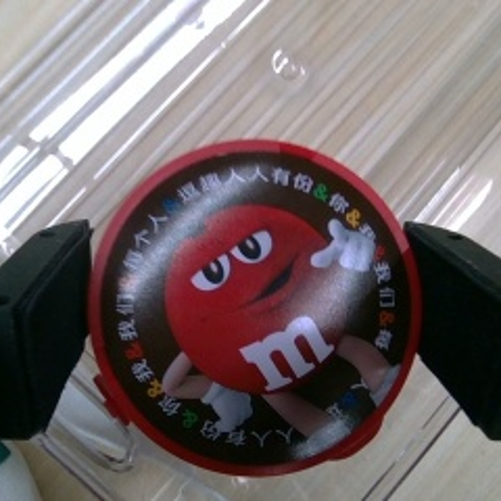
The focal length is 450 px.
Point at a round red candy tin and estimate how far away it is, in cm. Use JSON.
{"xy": [253, 282], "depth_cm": 7.3}
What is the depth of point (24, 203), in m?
0.17
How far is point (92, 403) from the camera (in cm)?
15.9
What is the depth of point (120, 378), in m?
0.07
